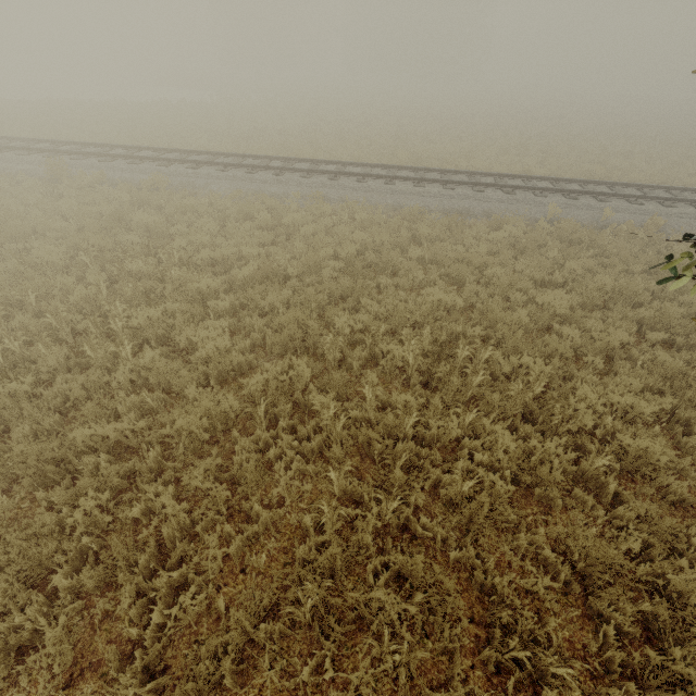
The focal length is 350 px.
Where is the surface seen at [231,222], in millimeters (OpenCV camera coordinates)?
(-3464, -3722, 10312)

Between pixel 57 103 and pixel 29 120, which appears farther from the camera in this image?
pixel 57 103

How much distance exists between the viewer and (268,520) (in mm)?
4129

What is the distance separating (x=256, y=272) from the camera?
25.9 ft

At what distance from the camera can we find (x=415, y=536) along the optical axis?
13.9ft

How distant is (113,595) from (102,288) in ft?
19.0

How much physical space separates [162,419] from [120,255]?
5.60 m

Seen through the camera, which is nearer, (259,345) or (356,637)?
(356,637)

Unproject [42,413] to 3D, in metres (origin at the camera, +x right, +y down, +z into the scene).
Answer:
(-4.30, 0.93, 4.91)

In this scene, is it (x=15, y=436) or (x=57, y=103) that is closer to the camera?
(x=15, y=436)

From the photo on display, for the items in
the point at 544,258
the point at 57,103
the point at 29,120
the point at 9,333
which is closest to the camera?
the point at 9,333

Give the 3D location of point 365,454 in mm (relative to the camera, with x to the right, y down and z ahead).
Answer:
(262, 1551, 5090)

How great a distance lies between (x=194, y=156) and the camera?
1520cm

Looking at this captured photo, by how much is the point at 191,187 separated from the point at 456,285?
10.1 m

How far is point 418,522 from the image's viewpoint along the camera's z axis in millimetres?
4375

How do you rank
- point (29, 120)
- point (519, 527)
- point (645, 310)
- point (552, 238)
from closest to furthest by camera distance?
1. point (519, 527)
2. point (645, 310)
3. point (552, 238)
4. point (29, 120)

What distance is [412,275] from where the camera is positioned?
8633mm

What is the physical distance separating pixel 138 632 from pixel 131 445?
92.2 inches
